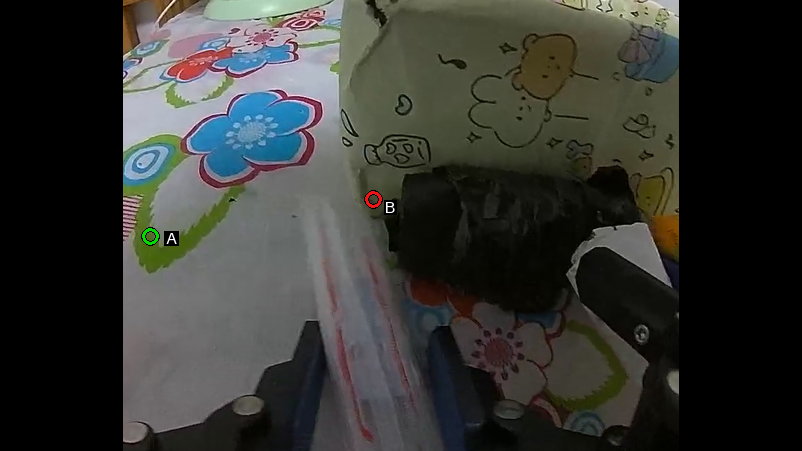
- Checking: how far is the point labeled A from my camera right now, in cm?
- 15.1 cm or so.
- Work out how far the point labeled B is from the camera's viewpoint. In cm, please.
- It's roughly 15.3 cm from the lens.
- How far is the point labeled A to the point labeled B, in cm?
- About 10.5 cm apart.
